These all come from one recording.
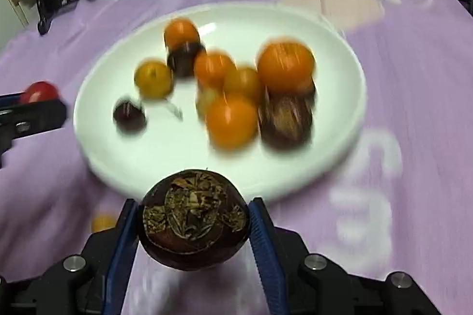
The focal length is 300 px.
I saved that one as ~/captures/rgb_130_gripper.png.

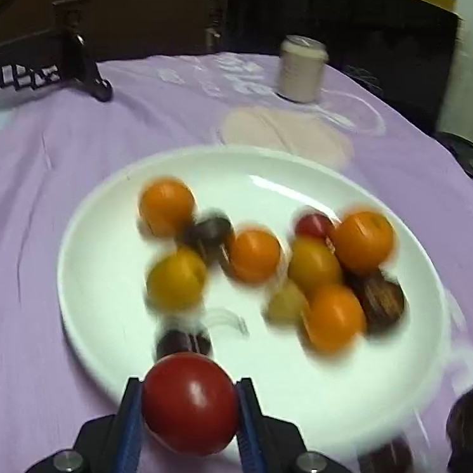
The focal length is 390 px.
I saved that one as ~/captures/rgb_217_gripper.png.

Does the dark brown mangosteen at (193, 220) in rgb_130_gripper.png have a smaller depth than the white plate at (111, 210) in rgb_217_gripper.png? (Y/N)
Y

